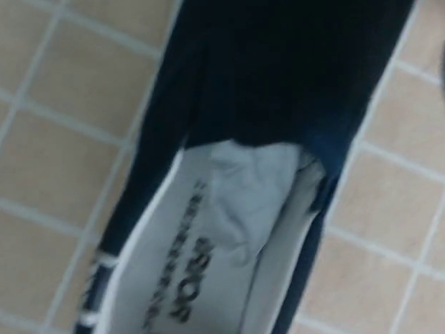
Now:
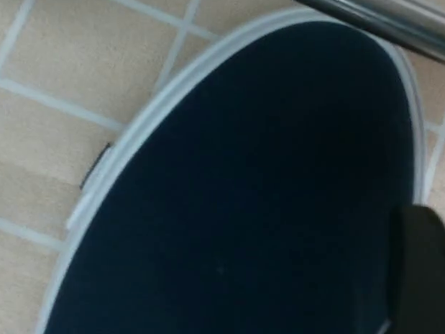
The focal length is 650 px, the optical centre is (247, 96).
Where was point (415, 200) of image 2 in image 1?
out of view
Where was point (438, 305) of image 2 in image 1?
on the gripper
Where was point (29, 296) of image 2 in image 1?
out of view
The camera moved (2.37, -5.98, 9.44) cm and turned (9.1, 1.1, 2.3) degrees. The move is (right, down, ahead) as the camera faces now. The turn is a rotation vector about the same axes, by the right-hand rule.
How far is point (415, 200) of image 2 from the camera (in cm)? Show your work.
Same point in image 1: out of view, so can't triangulate
Depth by eye ≈ 21.7 cm
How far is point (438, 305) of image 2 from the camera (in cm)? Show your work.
Same point in image 1: it moves with the camera, so can't triangulate
Depth by eye ≈ 8.2 cm
